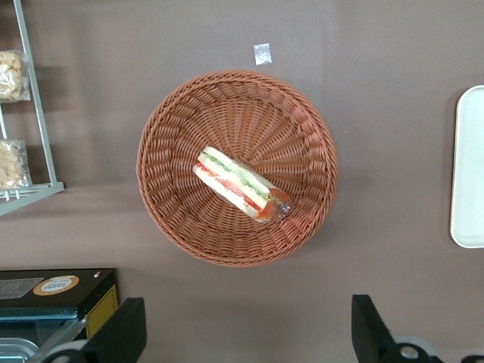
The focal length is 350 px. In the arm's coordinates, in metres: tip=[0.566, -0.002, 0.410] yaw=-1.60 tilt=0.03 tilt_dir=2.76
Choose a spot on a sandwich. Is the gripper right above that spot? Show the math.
Sandwich: pixel (244, 187)
Going straight down, the gripper lands at: (265, 157)
Offset right in the image ~ -0.027 m
Offset up in the image ~ -0.027 m
Image right, in the arm's axes = (cos(yaw), sin(yaw)) = (cos(-1.60), sin(-1.60)) = (-0.029, -1.000)
Image up, in the arm's axes = (-sin(yaw), cos(yaw)) = (1.000, -0.029)
Move = offset right * image right + offset up * image up = -0.027 * (-0.029, -1.000) + (-0.027) * (1.000, -0.029) = (-0.026, 0.028) m
New position = tip + move = (0.566, -0.002) + (-0.026, 0.028) = (0.540, 0.026) m
Distance to move = sqrt((-0.026)**2 + 0.028**2) = 0.038 m
Lined up (within 0.02 m)? 0.038 >= 0.02, so no
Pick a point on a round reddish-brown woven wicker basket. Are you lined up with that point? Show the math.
Round reddish-brown woven wicker basket: pixel (246, 113)
Going straight down, the gripper lands at: (265, 157)
Offset right in the image ~ -0.030 m
Offset up in the image ~ 0.067 m
Image right, in the arm's axes = (cos(yaw), sin(yaw)) = (cos(-1.60), sin(-1.60)) = (-0.029, -1.000)
Image up, in the arm's axes = (-sin(yaw), cos(yaw)) = (1.000, -0.029)
Move = offset right * image right + offset up * image up = -0.030 * (-0.029, -1.000) + 0.067 * (1.000, -0.029) = (0.068, 0.028) m
New position = tip + move = (0.566, -0.002) + (0.068, 0.028) = (0.634, 0.026) m
Distance to move = sqrt(0.068**2 + 0.028**2) = 0.074 m
Lined up (within 0.02 m)? 0.074 >= 0.02, so no
